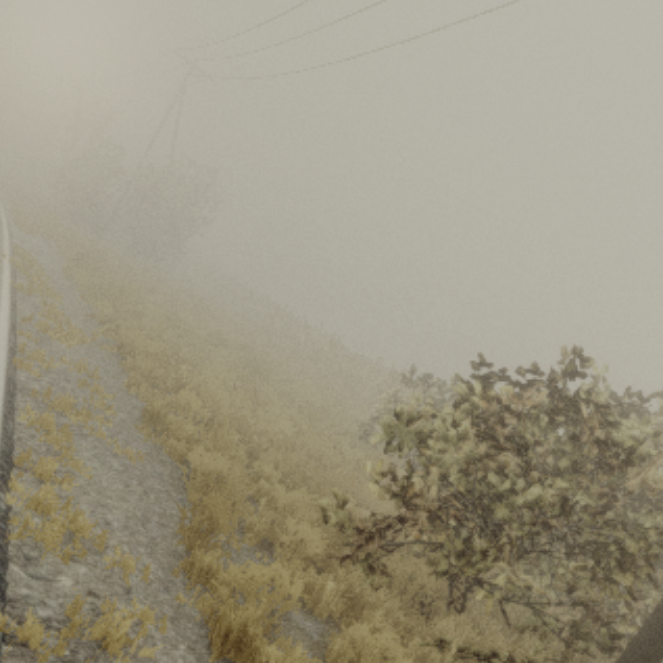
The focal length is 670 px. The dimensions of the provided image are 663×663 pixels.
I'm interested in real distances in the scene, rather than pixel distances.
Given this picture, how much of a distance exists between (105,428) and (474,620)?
488 centimetres

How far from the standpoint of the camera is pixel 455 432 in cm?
689

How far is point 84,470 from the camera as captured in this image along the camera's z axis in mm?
6180

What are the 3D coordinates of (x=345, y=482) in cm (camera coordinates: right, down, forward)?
(14, 217, 941)

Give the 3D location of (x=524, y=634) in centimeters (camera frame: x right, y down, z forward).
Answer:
(211, 343, 757)

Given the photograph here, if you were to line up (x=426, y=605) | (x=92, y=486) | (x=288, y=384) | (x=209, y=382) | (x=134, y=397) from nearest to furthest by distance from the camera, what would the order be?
(x=92, y=486)
(x=426, y=605)
(x=134, y=397)
(x=209, y=382)
(x=288, y=384)

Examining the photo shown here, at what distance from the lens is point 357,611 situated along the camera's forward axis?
6366 mm

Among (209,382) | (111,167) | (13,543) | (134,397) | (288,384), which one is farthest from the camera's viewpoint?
(111,167)

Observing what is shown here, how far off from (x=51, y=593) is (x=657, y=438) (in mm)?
5898

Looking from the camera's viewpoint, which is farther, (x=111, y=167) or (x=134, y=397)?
(x=111, y=167)

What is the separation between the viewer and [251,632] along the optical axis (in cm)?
442

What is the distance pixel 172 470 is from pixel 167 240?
1295 inches

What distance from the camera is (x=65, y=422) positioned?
23.9ft

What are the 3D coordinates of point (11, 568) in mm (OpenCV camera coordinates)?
(-2116, 1562, 4005)

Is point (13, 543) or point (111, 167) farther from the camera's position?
point (111, 167)

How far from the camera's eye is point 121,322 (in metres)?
13.9

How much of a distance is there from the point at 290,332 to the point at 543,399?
23.2 meters

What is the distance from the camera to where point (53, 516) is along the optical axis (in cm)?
485

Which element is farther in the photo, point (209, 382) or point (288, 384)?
point (288, 384)
